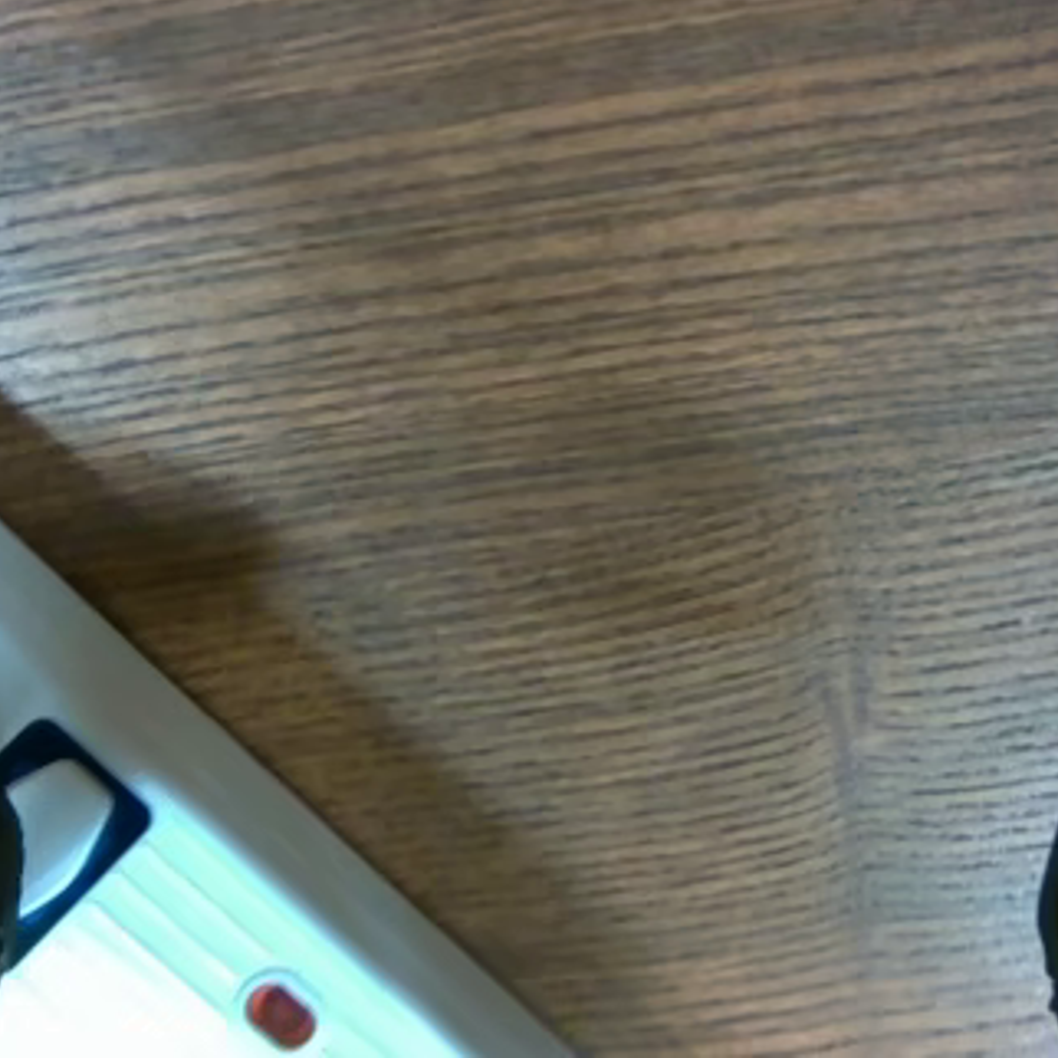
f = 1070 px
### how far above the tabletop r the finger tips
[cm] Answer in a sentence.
To bring its tips level with the tabletop, the hand must descend 3.1 centimeters.

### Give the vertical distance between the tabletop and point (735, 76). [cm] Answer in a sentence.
Measured up from the tabletop, point (735, 76) is at 0.0 centimeters.

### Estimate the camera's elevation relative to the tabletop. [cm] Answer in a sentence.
The lens's height over the tabletop is 11.7 centimeters.

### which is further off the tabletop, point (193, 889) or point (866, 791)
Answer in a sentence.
Of point (193, 889) and point (866, 791), point (193, 889) is higher.

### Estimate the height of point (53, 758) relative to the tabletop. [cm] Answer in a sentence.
Relative to the tabletop, the height of point (53, 758) is 2.0 centimeters.

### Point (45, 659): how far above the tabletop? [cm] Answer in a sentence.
Relative to the tabletop, the height of point (45, 659) is 1.7 centimeters.

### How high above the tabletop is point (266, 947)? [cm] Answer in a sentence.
Measured up from the tabletop, point (266, 947) is at 2.0 centimeters.

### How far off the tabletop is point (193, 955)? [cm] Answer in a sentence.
Point (193, 955) is 2.2 centimeters above the tabletop.

